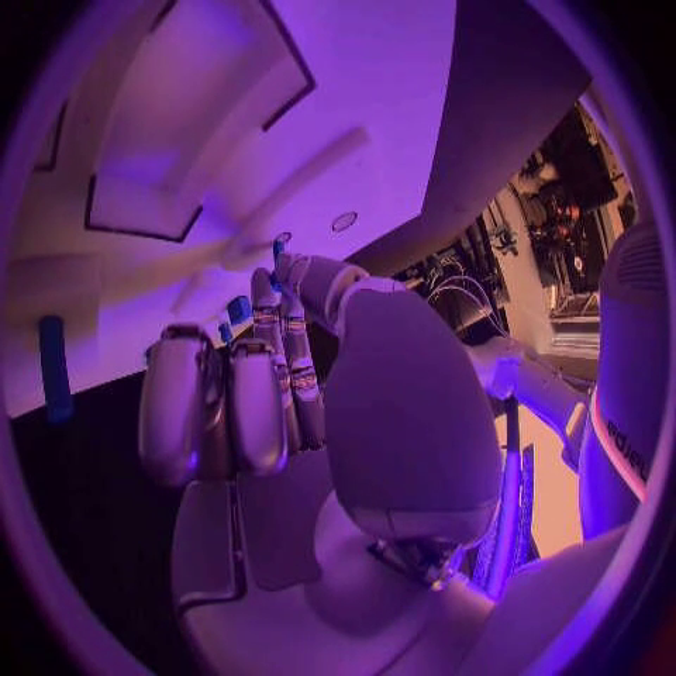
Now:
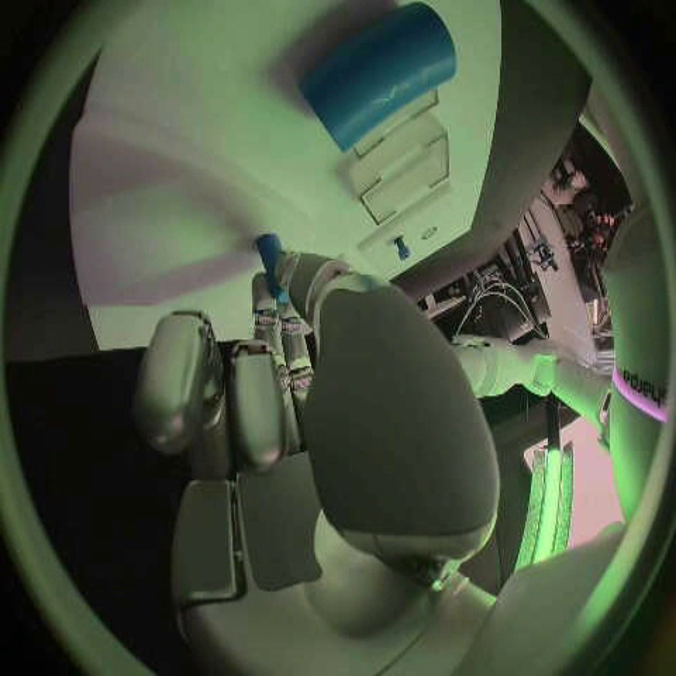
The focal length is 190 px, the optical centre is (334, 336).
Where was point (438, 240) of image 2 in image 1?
[370, 228]
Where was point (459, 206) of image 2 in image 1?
[398, 178]
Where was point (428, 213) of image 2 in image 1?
[330, 190]
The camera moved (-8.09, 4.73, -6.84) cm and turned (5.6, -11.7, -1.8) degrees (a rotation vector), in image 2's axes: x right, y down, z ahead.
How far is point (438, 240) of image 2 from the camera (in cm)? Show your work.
Match in image 1: (370, 228)
Lens distortion: too large to triangulate
Estimated depth ≈ 25.4 cm
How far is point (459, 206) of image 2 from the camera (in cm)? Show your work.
Match in image 1: (398, 178)
Lens distortion: too large to triangulate
Estimated depth ≈ 18.7 cm
